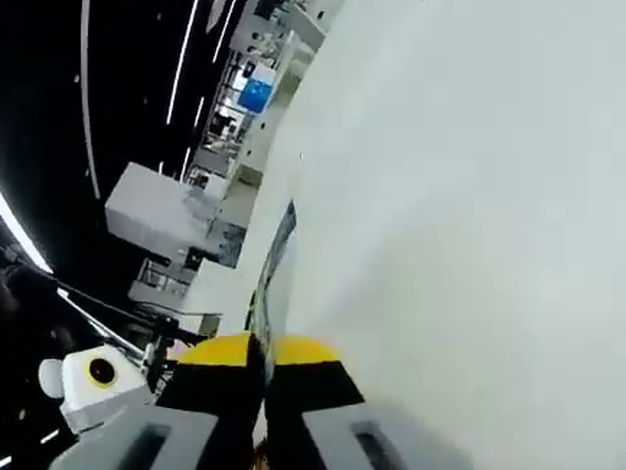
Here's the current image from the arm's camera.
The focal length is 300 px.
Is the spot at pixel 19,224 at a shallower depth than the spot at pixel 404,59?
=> No
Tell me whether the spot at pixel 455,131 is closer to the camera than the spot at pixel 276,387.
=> No
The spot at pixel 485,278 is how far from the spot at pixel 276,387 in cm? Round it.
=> 10 cm
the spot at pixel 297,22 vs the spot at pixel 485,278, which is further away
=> The spot at pixel 297,22
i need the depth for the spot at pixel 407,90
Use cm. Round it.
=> 23 cm
